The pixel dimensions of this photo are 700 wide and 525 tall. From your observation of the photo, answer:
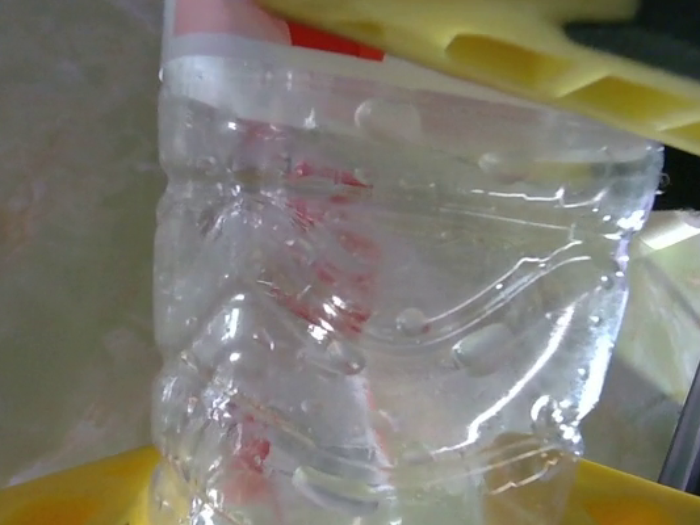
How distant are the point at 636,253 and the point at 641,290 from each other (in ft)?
0.107

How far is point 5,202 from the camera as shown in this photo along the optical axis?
21.2 cm

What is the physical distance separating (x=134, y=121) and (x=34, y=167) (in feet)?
0.176

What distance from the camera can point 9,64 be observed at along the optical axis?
0.235 meters

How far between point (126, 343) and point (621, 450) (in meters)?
0.303

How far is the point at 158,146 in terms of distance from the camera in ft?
0.831

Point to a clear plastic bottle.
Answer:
(394, 353)

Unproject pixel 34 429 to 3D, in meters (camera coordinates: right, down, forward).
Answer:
(-0.119, 0.063, 0.186)

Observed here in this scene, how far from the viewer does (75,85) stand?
24.7 cm

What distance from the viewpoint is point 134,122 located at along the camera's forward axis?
0.255m

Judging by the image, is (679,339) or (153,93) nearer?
(153,93)

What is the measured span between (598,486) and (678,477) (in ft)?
1.126

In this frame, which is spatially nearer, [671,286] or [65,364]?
[65,364]

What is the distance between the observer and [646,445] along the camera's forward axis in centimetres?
34.2

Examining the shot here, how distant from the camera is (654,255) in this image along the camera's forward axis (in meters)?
0.433

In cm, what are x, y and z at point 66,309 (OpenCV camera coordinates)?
(-11.7, 1.9, 20.7)

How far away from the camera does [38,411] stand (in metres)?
0.189

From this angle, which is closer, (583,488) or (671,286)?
(583,488)
